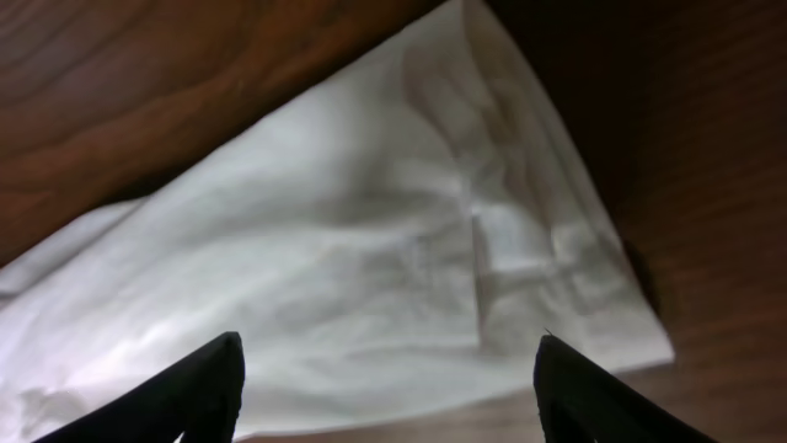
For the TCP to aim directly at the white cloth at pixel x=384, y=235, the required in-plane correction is 0.2 centimeters left and 0.3 centimeters up.
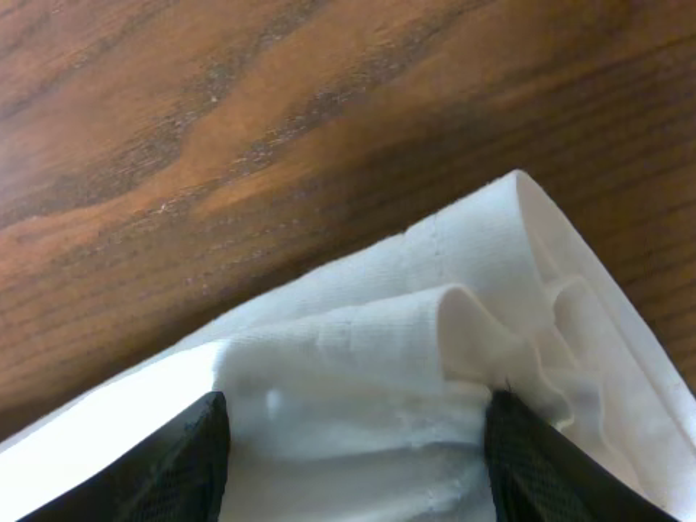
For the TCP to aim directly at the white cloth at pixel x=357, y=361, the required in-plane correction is 0.1 centimeters left and 1.4 centimeters up.
